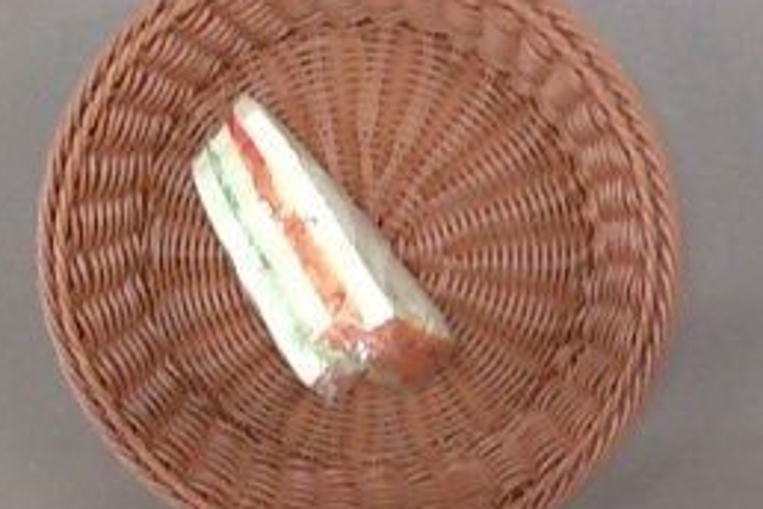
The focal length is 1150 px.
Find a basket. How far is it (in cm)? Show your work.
Position in the image: (530, 418)
Edges: (130, 20), (588, 478)
Span in pixels = √((588 − 130)² + (478 − 20)²) = 648 px
Actual span ≈ 29.2 cm
Distance from the camera = focal length × actual span ÷ span in pixels = 1150 × 29.2 ÷ 648 = 51.8 cm
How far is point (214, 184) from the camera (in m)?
0.52
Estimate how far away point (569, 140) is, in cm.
54.7
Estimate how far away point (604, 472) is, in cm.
60.5
